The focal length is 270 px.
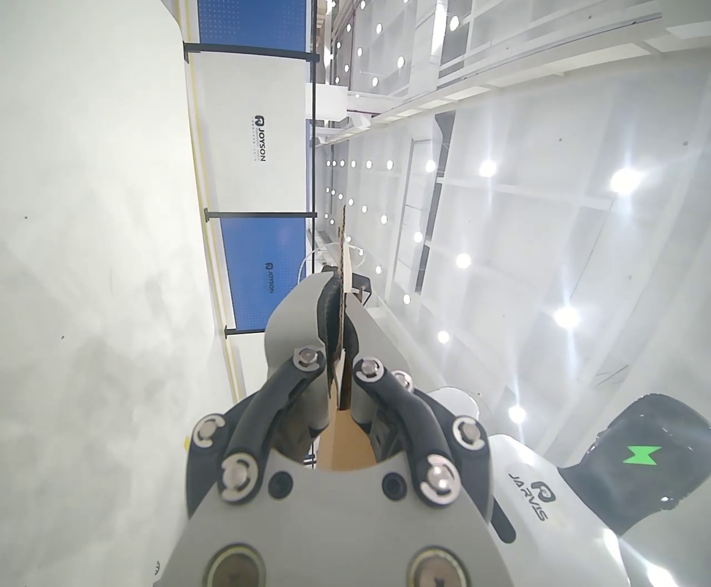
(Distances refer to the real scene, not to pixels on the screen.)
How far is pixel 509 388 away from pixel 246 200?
4.892 m

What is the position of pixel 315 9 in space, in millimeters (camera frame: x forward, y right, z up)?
(2175, -215, 2549)

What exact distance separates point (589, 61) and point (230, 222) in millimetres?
4444

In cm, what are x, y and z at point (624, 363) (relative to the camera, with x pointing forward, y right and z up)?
(335.9, 388.8, -88.2)

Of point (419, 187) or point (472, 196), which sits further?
point (419, 187)

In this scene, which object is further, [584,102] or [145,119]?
[584,102]

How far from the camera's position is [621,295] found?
3123 mm

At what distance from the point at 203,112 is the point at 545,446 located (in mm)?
6166

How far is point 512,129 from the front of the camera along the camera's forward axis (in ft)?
13.129

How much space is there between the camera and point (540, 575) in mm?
294

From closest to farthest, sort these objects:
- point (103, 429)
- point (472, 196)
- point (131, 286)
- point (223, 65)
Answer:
1. point (103, 429)
2. point (131, 286)
3. point (223, 65)
4. point (472, 196)

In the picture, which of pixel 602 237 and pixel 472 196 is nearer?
pixel 602 237

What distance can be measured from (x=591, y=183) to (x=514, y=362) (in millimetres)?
2809

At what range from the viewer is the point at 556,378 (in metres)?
3.861

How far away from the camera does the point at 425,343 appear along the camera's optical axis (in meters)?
6.049

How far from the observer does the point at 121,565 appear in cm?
20.7

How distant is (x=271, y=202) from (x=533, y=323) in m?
4.211

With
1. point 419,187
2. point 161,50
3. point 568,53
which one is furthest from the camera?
point 419,187

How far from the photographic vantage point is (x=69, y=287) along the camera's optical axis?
0.583ft

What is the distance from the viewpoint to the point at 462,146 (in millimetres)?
4850

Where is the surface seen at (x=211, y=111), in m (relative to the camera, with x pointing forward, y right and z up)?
(2.320, -1.162, 1.693)

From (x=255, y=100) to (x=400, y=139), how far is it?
4819 mm

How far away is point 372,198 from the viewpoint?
7365 mm
